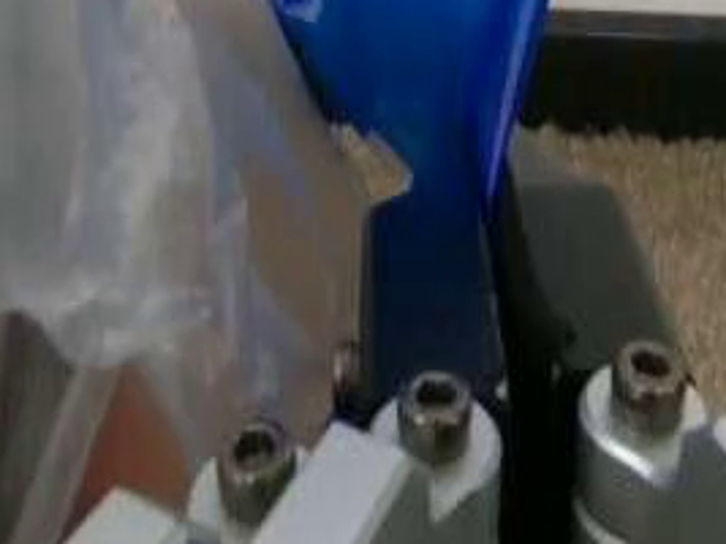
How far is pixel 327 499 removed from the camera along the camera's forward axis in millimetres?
77

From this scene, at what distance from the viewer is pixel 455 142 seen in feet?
0.42

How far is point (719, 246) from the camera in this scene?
361 millimetres

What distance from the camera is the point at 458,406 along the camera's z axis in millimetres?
89

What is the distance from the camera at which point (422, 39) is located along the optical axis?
0.420 feet

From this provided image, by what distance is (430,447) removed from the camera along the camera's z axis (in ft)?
0.29

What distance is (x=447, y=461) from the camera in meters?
0.09

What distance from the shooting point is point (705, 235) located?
1.193 ft

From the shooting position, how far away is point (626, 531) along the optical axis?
9.0 cm
